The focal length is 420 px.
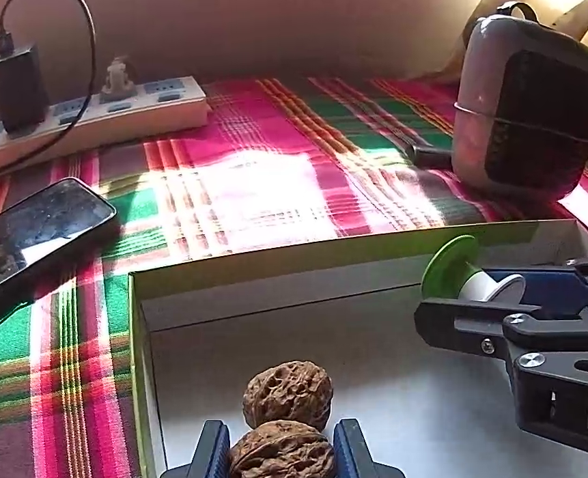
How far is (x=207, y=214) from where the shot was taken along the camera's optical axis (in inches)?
9.31

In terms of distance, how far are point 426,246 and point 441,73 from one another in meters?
0.44

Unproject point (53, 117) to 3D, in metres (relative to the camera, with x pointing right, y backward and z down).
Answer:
(-0.198, -0.306, -0.113)

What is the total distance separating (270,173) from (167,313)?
0.467 feet

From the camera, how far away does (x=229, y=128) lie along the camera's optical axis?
33.9 cm

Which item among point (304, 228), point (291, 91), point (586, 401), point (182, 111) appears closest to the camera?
point (586, 401)

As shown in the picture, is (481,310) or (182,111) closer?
(481,310)

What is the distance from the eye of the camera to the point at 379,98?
43.3 centimetres

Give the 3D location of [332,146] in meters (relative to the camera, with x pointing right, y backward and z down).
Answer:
(0.030, -0.323, -0.073)

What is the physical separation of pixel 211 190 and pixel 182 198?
1.9 centimetres

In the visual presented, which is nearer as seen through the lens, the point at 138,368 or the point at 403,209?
the point at 138,368

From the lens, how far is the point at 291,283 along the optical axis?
17.5cm

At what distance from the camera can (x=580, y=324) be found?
9.5 centimetres

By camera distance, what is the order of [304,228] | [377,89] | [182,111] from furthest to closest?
[377,89], [182,111], [304,228]

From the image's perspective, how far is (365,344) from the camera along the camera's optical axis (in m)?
0.17

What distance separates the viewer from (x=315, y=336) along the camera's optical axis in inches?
6.74

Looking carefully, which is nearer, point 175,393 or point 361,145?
point 175,393

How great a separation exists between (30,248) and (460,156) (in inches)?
10.83

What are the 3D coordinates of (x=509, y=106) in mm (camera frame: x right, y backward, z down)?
(137, -238, -91)

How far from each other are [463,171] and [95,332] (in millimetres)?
251

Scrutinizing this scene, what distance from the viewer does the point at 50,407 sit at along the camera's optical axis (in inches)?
5.37

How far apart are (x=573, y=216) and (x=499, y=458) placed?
0.777 ft

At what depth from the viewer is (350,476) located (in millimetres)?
82
